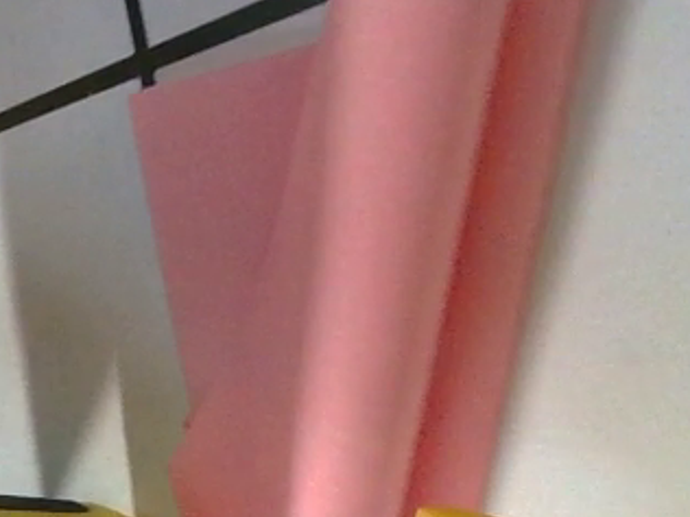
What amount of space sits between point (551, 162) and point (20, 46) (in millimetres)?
108

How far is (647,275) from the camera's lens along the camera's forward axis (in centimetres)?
9.9

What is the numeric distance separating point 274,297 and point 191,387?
3.0 centimetres

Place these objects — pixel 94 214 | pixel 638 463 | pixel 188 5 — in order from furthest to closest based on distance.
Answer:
1. pixel 94 214
2. pixel 188 5
3. pixel 638 463

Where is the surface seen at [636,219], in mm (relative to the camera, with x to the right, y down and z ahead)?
(31, -4, 99)

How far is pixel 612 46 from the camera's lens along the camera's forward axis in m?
0.097

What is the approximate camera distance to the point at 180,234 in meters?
0.143

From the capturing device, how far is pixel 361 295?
112 millimetres

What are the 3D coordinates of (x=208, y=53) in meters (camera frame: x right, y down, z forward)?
(-0.021, -0.032, 0.132)

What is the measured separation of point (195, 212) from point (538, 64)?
0.062 meters

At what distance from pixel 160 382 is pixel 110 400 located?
0.66 inches

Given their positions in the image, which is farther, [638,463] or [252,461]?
[252,461]

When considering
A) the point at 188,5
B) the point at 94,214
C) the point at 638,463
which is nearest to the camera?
the point at 638,463

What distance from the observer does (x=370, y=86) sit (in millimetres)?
106

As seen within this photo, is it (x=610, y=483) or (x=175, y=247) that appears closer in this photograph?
(x=610, y=483)

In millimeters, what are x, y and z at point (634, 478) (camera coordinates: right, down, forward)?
(33, 25, 104)

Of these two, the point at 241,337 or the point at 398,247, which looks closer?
the point at 398,247

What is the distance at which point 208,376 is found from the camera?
0.472ft

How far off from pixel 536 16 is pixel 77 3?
0.281 ft

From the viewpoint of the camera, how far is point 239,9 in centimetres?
12.6

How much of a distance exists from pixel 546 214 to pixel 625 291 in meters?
0.012

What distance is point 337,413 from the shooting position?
4.69 inches

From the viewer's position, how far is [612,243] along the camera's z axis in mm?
101
